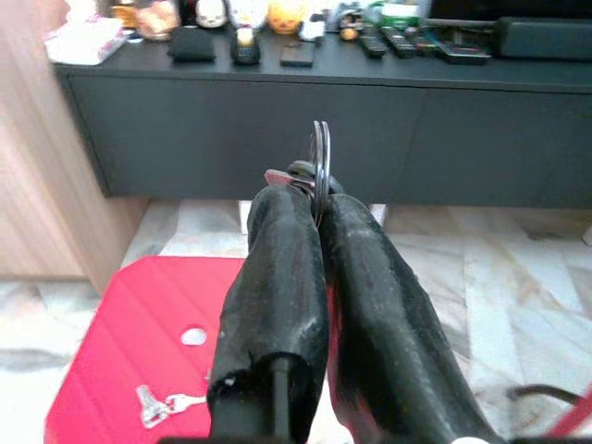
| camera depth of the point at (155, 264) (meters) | 0.532 |
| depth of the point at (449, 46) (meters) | 0.922 |
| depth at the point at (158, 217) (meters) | 1.290 |
